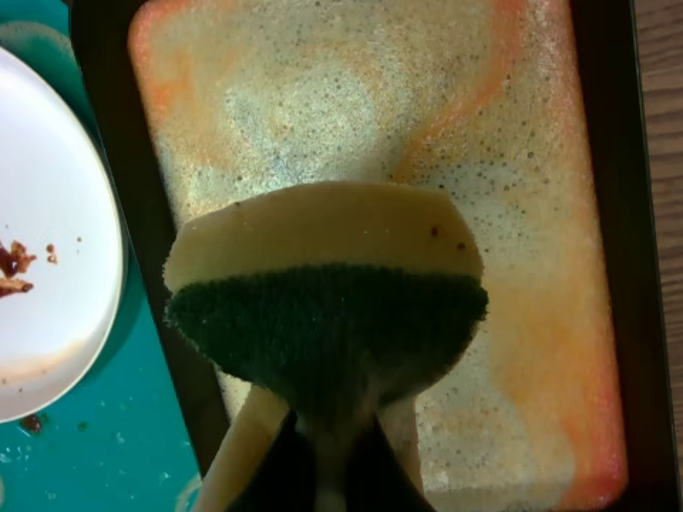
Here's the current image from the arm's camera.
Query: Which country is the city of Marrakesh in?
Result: Marrakesh is in Morocco.
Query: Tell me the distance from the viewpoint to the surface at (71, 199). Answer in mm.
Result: 214
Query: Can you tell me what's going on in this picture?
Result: A gripper is holding a yellow and green sponge over a dark-rimmed tray covered in soapy, orange-tinged suds, with a white plate bearing brown food scraps off to the left.
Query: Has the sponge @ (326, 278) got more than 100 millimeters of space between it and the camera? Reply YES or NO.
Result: NO
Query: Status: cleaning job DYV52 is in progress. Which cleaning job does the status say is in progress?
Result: The job in progress is DYV52.
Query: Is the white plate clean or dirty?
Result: It's dirty, with some brown scraps left on it.
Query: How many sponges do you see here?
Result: Just one.
